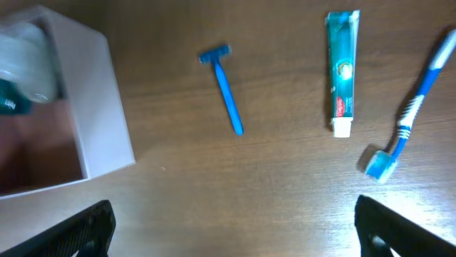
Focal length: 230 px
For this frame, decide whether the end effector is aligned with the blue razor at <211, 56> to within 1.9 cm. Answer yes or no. No
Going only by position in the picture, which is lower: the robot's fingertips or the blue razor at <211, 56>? The robot's fingertips are lower in the picture.
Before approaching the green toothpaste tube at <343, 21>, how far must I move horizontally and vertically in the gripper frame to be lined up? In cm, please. Go 13.8 cm to the right and 7.3 cm up.
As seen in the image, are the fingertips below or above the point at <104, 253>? In the image, the fingertips are above the point at <104, 253>.
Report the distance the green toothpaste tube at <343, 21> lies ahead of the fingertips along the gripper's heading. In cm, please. 23.0 cm in the pointing direction.
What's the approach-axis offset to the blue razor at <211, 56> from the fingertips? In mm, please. Around 244 mm forward.
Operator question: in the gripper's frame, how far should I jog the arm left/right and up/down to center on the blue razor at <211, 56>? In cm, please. The alignment correction needed for the blue razor at <211, 56> in gripper coordinates is 2.1 cm to the left and 3.0 cm up.
